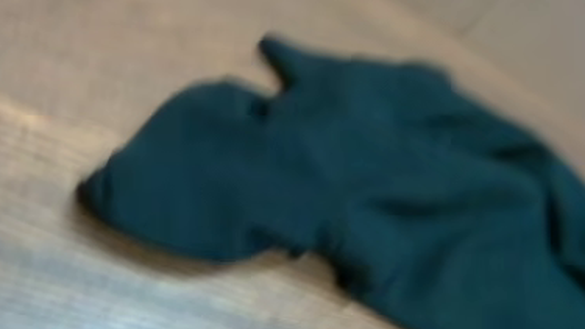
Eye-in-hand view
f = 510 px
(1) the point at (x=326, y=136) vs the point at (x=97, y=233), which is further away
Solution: point at (x=326, y=136)
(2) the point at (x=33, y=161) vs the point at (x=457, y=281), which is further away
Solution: point at (x=457, y=281)
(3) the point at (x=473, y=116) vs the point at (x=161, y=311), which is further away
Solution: point at (x=473, y=116)
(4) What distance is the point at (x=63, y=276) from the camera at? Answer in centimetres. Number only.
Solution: 18.4
